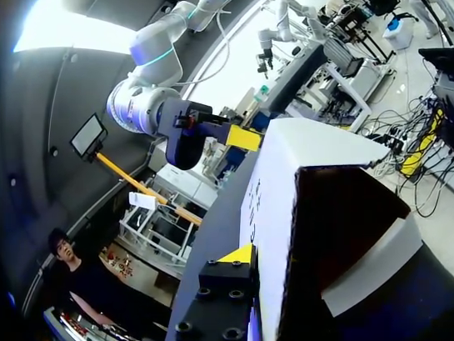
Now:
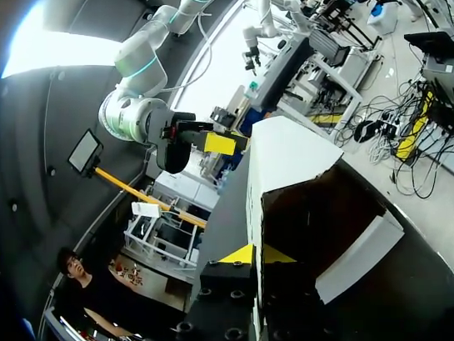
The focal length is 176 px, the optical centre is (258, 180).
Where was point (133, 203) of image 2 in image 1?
[131, 193]
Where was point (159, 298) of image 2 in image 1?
[147, 291]
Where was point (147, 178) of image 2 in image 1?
[149, 170]
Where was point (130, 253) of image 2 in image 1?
[123, 243]
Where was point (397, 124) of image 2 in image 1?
[405, 140]
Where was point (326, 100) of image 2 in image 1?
[334, 110]
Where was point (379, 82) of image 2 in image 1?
[389, 97]
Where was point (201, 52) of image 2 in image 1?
[217, 48]
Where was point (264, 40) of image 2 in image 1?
[279, 44]
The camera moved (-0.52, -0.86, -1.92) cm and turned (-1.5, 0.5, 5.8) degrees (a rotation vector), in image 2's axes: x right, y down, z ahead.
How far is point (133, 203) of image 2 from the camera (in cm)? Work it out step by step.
Same point in image 1: (131, 193)
Lens distortion: too large to triangulate
Estimated depth ≈ 104.7 cm
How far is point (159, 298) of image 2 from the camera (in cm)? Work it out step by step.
Same point in image 1: (147, 291)
Lens distortion: too large to triangulate
Estimated depth ≈ 342.4 cm
